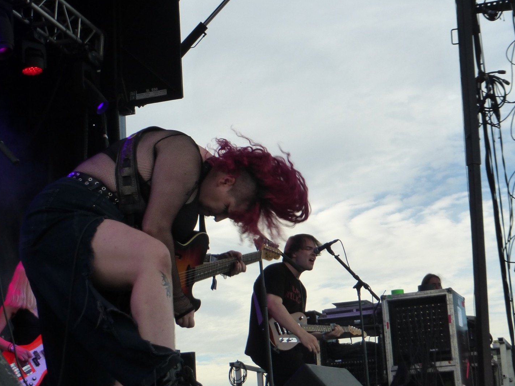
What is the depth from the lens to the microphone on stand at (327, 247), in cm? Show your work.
Edges: (313, 250), (339, 240)
Actual span across the view ≈ 19.9 cm
Apparent span = √((339 − 313)² + (250 − 240)²) = 28 px
Focal length ≈ 710 px
Depth = focal length × actual span / apparent span = 710 × 19.9 / 28 = 504.6 cm
